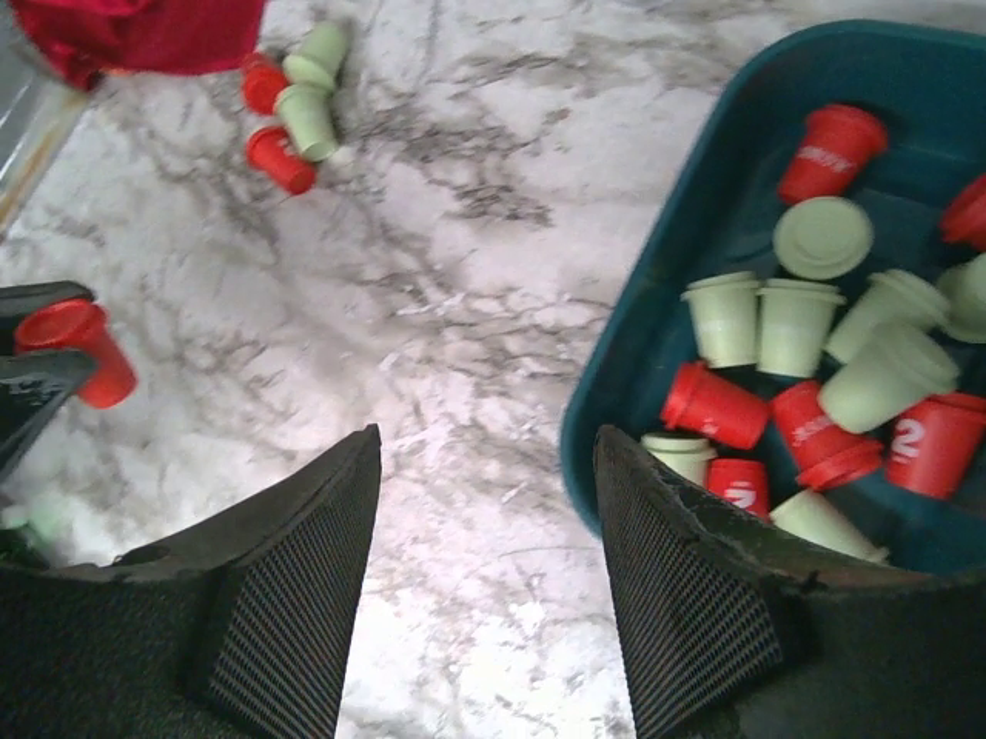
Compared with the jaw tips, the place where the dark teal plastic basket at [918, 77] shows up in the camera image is higher.
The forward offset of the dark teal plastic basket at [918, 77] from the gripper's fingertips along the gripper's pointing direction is 17.6 centimeters.
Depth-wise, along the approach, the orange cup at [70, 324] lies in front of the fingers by 9.5 centimeters.
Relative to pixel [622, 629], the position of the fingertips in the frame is higher.
